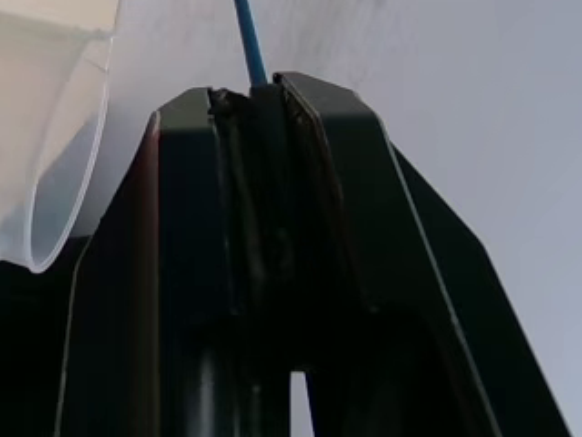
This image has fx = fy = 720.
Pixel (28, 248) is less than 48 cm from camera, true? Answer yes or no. Yes
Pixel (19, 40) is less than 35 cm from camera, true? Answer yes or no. Yes
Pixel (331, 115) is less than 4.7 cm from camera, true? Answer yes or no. No
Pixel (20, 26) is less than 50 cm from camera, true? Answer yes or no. Yes
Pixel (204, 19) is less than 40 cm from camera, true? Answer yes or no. No
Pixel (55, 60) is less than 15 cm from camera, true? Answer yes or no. No
